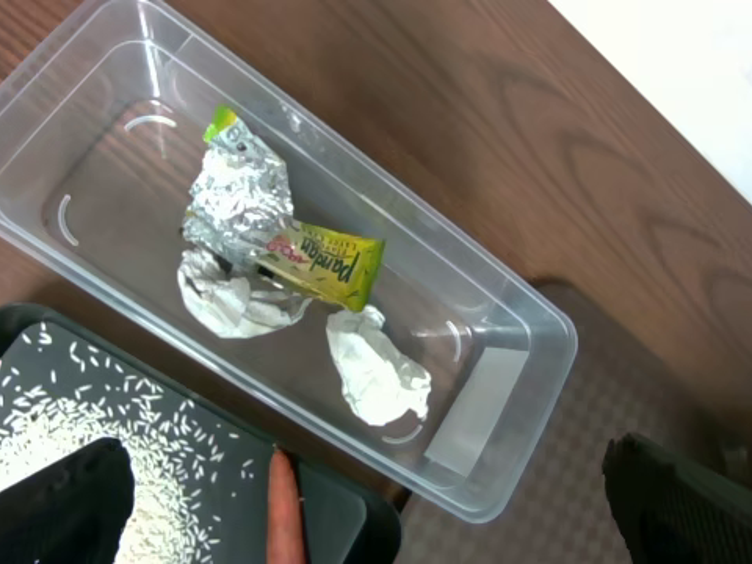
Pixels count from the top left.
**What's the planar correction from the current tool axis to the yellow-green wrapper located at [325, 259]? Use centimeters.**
left 2.5 centimeters; down 5.6 centimeters

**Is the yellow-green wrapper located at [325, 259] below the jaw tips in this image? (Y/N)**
N

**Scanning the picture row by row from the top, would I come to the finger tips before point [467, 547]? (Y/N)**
Y

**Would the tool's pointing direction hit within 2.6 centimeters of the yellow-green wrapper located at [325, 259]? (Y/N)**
N

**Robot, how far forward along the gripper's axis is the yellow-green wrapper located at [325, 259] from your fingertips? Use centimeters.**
22.5 centimeters

